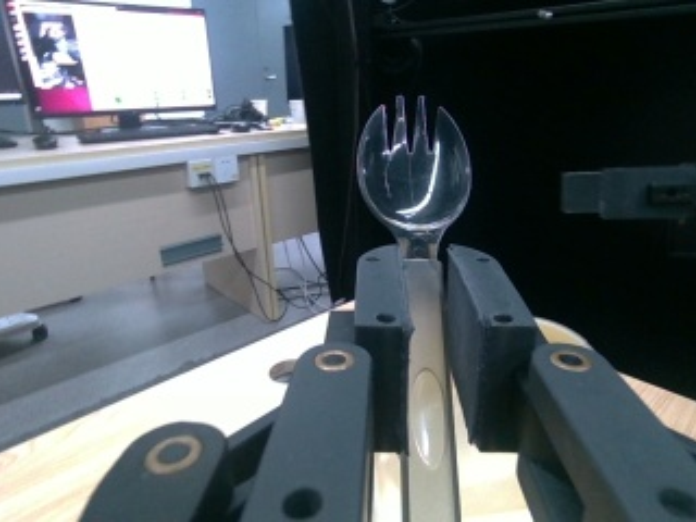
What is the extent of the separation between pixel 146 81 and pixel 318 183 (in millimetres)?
777

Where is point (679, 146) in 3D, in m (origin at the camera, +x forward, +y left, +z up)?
(0.930, -0.684, 0.236)

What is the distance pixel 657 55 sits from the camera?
92.7 cm

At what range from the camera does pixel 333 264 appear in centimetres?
167.4

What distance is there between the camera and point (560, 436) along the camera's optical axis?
0.192 feet

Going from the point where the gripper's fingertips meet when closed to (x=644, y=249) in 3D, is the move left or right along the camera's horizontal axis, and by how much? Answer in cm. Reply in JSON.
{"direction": "right", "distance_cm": 64.3}

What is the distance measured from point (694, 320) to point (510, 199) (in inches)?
20.83

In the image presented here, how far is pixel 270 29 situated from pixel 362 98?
279.0cm

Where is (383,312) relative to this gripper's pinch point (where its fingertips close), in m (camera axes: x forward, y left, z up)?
(-0.034, 0.010, -0.001)

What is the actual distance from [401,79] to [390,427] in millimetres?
1524

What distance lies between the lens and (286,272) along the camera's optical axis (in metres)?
2.135

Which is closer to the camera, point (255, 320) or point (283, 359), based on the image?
point (283, 359)

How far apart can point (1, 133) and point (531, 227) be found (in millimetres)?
1671

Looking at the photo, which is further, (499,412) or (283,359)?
(283,359)

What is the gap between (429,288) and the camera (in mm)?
99

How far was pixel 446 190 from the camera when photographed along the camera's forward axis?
0.113m

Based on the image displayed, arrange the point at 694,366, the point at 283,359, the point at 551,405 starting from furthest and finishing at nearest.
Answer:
the point at 694,366 → the point at 283,359 → the point at 551,405

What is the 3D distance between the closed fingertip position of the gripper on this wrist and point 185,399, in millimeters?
457

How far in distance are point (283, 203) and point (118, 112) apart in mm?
659

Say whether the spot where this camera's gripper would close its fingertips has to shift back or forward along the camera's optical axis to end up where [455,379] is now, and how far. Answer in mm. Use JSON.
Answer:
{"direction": "back", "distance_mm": 25}

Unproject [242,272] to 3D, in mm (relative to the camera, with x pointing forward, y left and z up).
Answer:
(1938, 424, -48)

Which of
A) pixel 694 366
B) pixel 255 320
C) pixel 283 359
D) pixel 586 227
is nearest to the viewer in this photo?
pixel 283 359

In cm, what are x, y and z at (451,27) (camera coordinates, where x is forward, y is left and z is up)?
(127.3, -28.3, 64.0)

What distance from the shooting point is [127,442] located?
449 mm

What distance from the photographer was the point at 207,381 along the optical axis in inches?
21.07

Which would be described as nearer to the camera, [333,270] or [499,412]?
[499,412]

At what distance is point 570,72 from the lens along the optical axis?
42.32 inches
